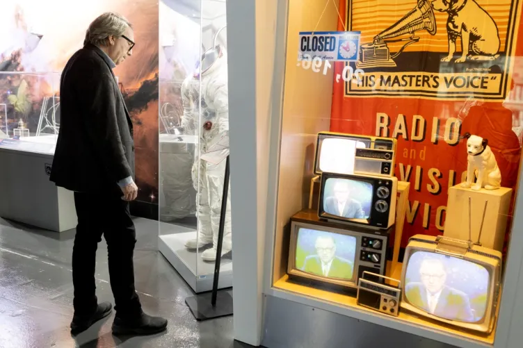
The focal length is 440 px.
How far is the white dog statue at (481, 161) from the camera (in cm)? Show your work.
Endpoints: (479, 136), (479, 189)
Physical span ≈ 26.8 cm
Span in pixels = 189 - 136 = 53 px
Distance = focal length × physical span / span in pixels = 440 × 26.8 / 53 = 222.5 cm
